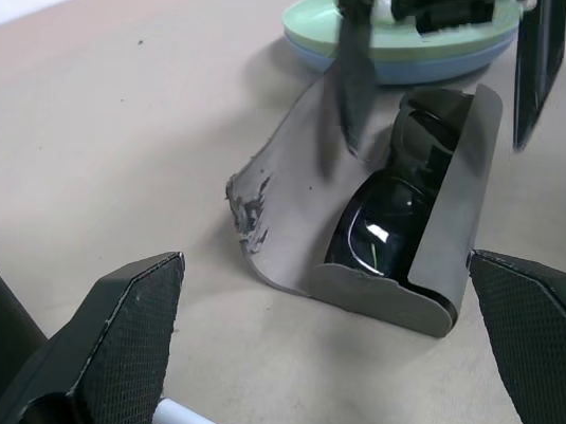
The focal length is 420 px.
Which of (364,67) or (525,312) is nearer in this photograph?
(525,312)

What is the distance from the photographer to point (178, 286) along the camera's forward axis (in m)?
0.100

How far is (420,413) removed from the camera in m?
0.133

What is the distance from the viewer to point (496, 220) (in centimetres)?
19.2

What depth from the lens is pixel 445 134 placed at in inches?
8.07

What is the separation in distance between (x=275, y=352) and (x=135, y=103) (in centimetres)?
25.9

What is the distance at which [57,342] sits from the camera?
6.3 centimetres

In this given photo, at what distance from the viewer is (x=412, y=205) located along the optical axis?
0.179m

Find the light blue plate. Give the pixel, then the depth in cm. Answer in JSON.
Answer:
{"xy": [418, 68], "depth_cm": 27.0}

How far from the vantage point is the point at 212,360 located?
159 millimetres

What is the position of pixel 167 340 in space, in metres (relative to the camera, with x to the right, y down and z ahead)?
(-0.025, 0.028, 0.091)

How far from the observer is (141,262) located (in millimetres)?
91

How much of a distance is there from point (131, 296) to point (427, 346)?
117 millimetres

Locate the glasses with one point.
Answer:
[400,212]

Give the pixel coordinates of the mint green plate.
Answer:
(417, 45)

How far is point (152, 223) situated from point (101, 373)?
0.171 m

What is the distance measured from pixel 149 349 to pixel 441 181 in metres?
0.153

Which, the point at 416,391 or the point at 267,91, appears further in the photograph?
the point at 267,91

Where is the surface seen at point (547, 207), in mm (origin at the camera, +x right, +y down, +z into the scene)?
(125, -2, 194)

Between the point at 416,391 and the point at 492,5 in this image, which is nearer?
the point at 416,391
